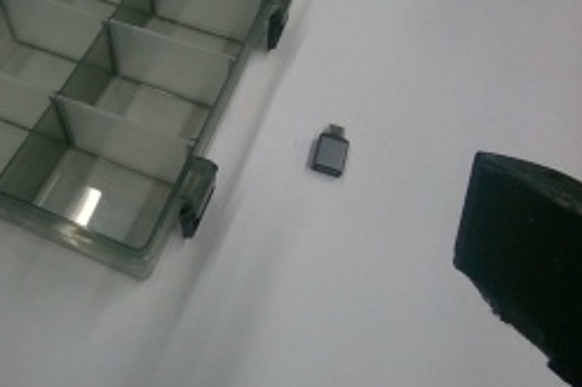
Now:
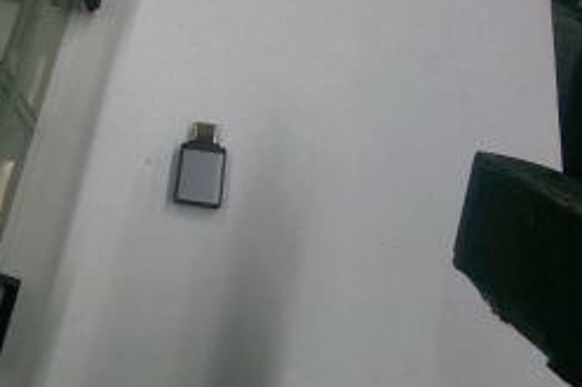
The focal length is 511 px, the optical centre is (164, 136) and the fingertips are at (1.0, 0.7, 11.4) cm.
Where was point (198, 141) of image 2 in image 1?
[331, 134]
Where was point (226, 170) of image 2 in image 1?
[348, 153]
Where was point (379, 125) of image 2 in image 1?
[450, 144]
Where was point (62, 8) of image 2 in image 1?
[256, 42]
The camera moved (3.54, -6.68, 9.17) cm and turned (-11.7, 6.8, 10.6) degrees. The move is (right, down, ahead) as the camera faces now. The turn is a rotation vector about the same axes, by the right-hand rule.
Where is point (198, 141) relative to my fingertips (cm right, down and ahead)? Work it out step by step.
Match in image 1: (331, 134)
Lens distortion: small
Corrected for the turn = (331, 134) rotated by (11.7, -6.8, -10.6) degrees = (257, 5)
Disparity in y = 5 - 141 = -136 px
Pixels from centre = 5 - 136 = -131 px
Depth = (focal length × move down - pixels from centre × move ahead) / disparity = (511 × (-6.68) - (-131) × 9.17) / (-136) = (-3413.48 - (-1201.27)) / (-136) = -2212.21 / (-136) = 16.3 cm
Right of the camera = (x - centre x) × depth / focal length = (198 - 164) × 16.3 / 511 = 1.1 cm
Down from the camera = (y - centre y) × depth / focal length = (141 - 136) × 16.3 / 511 = 0.2 cm
From the fingertips = (right, down, depth) - fingertips = (1.1, 0.2, 16.3) - (1.0, 0.7, 11.4) = (0.1, -0.5, 4.9) cm
Between the fingers? no
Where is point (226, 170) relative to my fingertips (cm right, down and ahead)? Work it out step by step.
Match in image 1: (348, 153)
Lens distortion: small
Corrected for the turn = (348, 153) rotated by (11.7, -6.8, -10.6) degrees = (276, 21)
Disparity in y = 21 - 170 = -149 px
Pixels from centre = 21 - 136 = -115 px
Depth = (focal length × move down - pixels from centre × move ahead) / disparity = (511 × (-6.68) - (-115) × 9.17) / (-149) = (-3413.48 - (-1054.55)) / (-149) = -2358.93 / (-149) = 15.8 cm
Right of the camera = (x - centre x) × depth / focal length = (226 - 164) × 15.8 / 511 = 1.9 cm
Down from the camera = (y - centre y) × depth / focal length = (170 - 136) × 15.8 / 511 = 1.1 cm
From the fingertips = (right, down, depth) - fingertips = (1.9, 1.1, 15.8) - (1.0, 0.7, 11.4) = (0.9, 0.4, 4.4) cm
Between the fingers? no
